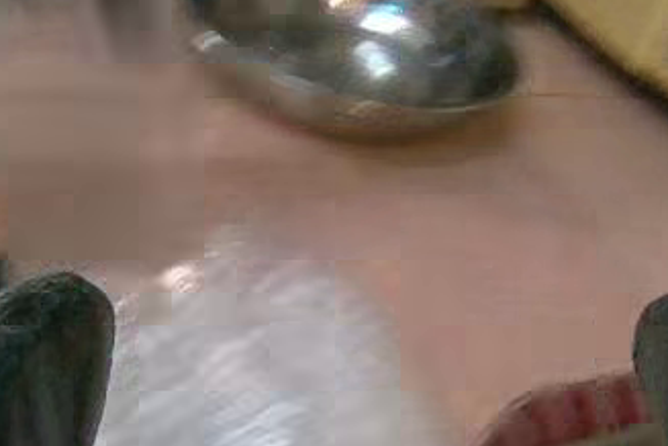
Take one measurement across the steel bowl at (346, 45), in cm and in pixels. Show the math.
Physical size: about 15.1 cm
Edge pixels: (191, 20), (518, 74)
Size in the image = sqrt((518 - 191)^2 + (74 - 20)^2) = 331 px
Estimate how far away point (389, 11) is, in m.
0.43
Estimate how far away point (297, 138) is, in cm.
35.1
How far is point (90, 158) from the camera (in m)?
0.31
